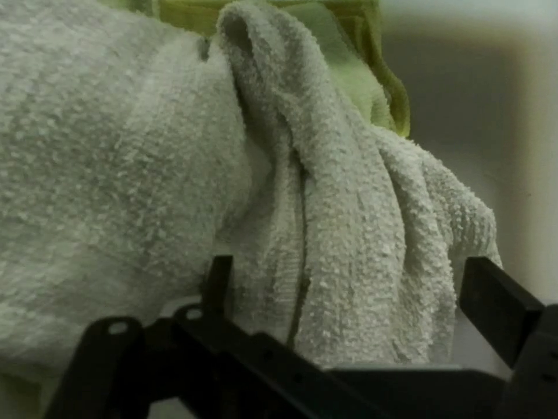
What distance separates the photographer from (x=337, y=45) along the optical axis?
0.637ft

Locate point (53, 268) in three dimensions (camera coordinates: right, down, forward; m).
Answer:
(-0.065, 0.017, 0.121)

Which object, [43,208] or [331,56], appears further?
[331,56]

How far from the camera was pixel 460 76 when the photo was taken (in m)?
0.237

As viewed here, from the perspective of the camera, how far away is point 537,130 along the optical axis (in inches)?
9.02

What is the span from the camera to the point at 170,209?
138mm

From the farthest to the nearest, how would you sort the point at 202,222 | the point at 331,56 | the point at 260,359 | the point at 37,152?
the point at 331,56
the point at 202,222
the point at 37,152
the point at 260,359

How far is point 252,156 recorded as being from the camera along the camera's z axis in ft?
0.545

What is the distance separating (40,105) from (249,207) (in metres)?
0.077

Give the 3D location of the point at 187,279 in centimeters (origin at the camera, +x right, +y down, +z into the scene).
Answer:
(-3.1, 2.3, 14.1)

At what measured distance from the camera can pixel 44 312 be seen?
0.118m

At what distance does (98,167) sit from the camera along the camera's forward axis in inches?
5.12

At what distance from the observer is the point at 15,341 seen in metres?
0.112

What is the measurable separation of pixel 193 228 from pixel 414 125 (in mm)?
148

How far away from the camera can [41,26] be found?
0.130 m

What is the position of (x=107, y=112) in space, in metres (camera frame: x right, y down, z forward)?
(-0.054, -0.030, 0.133)

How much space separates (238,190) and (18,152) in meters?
0.070

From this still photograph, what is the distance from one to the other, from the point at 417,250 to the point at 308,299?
1.93 inches

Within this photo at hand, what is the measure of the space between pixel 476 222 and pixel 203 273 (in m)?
0.116

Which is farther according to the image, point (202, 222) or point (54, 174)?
point (202, 222)

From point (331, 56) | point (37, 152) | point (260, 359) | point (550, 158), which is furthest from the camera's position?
point (550, 158)

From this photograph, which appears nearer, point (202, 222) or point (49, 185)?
point (49, 185)
